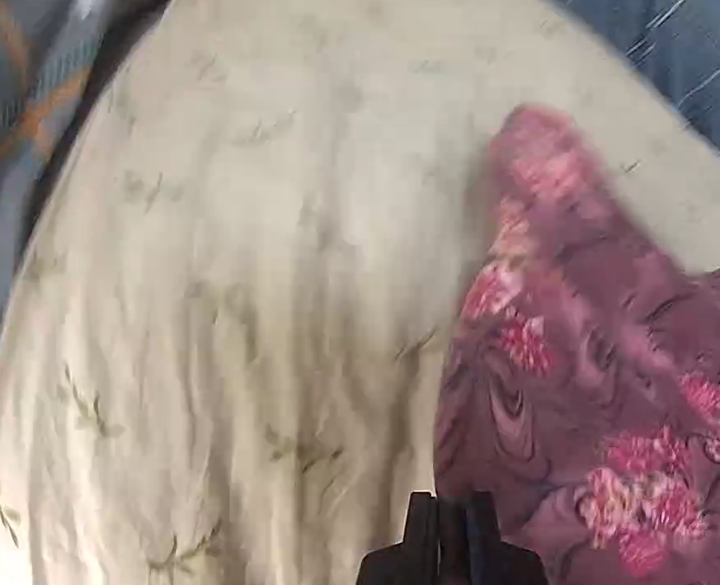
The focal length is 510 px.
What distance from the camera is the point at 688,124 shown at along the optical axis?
1.163ft

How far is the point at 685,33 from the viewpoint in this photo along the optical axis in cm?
30.6

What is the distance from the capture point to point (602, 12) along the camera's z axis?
1.044 feet

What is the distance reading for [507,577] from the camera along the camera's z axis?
7.6cm
